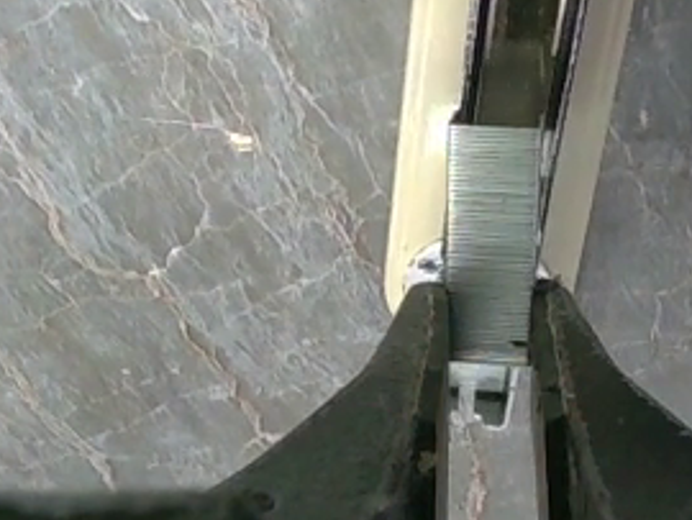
At what distance from the camera does the spot at (x=242, y=331) appear? (in mm) Answer: about 222 mm
closer to camera: the spot at (x=90, y=377) or the spot at (x=657, y=98)? Answer: the spot at (x=657, y=98)
Where along the depth axis is the spot at (x=624, y=288), counting from the camera? (in mm) Answer: about 196 mm
Between the spot at (x=88, y=111) and the spot at (x=624, y=288), how far is it? (in mm) Answer: about 107 mm
At what distance from the camera does the spot at (x=483, y=121) appear? (in mm) Answer: about 135 mm
From where the camera sits, does the spot at (x=88, y=111) lie nearer than the spot at (x=401, y=449)? Reply YES or NO. Answer: NO
